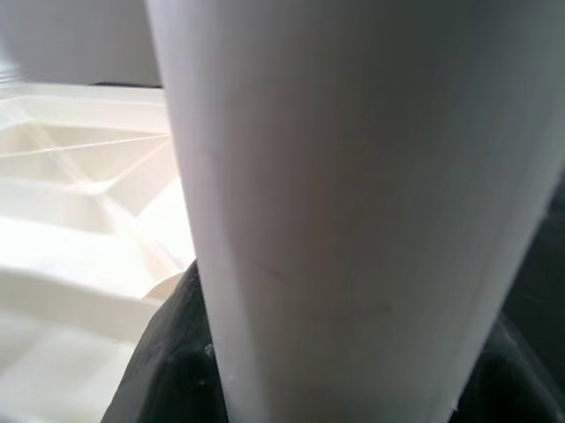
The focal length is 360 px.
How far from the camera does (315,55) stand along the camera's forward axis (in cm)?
3.9

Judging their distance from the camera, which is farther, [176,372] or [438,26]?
[176,372]

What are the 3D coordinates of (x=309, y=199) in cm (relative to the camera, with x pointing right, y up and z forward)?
(0.3, 0.1, 4.7)

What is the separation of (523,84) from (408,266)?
0.027m

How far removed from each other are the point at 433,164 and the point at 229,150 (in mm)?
26

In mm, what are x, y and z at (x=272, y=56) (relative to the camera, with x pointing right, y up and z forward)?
(-1, 17, 41)

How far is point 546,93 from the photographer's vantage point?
0.045 meters

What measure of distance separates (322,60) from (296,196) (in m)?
0.017

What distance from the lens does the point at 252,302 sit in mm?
57

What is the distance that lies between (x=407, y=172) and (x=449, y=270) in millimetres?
19

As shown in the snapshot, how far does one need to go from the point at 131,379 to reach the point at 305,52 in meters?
0.055

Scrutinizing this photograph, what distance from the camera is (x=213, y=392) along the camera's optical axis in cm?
6.4

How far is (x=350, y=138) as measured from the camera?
42mm

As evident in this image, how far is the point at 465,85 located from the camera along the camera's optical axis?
4.0 centimetres

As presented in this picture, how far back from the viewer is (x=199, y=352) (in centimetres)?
6.0

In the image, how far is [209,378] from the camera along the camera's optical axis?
6.3 centimetres

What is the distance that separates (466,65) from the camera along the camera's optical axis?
0.039m

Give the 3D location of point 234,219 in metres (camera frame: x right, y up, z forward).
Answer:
(-0.007, -0.002, 0.053)

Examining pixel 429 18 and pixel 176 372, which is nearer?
pixel 429 18
